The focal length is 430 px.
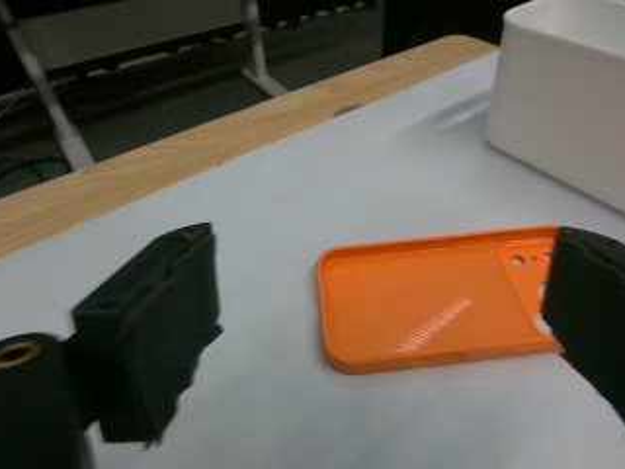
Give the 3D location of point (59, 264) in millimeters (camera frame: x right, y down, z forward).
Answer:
(-149, 18, 261)

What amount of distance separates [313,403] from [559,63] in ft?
0.786

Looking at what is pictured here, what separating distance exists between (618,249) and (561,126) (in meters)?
0.221

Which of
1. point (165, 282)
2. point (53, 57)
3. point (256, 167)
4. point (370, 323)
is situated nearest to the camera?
point (165, 282)

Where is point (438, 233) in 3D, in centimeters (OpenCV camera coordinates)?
(7.9, -0.1, 26.1)

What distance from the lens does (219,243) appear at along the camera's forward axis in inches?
10.45

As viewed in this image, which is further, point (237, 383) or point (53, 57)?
point (53, 57)

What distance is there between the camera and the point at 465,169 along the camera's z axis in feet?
1.006

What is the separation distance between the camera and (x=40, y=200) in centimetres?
33.6

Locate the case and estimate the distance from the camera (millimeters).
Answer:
(426, 309), 219 millimeters

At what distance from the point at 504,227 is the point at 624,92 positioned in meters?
0.099

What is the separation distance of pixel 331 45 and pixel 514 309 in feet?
6.822

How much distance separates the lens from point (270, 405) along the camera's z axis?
0.191m

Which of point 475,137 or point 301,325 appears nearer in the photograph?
point 301,325

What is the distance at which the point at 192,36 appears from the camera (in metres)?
1.946

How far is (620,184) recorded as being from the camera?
9.93 inches

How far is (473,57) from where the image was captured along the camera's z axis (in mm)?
486

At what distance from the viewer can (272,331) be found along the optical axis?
21.8 centimetres
